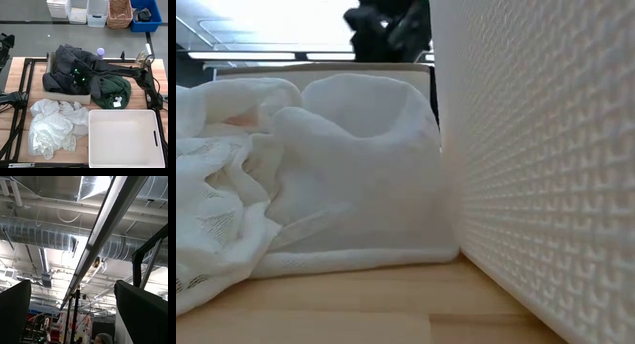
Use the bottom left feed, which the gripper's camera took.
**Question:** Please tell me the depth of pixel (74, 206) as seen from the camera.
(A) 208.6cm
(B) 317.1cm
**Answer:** (A)

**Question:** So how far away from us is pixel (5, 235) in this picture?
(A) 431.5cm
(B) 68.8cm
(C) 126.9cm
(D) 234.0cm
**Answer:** (D)

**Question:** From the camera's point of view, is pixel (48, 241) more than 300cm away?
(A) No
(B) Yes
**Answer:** (A)

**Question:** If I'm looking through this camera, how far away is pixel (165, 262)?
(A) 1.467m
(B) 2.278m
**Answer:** (B)

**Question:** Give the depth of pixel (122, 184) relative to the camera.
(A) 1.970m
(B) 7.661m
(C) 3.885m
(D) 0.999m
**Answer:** (D)

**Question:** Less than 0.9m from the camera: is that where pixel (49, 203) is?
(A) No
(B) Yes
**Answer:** (A)

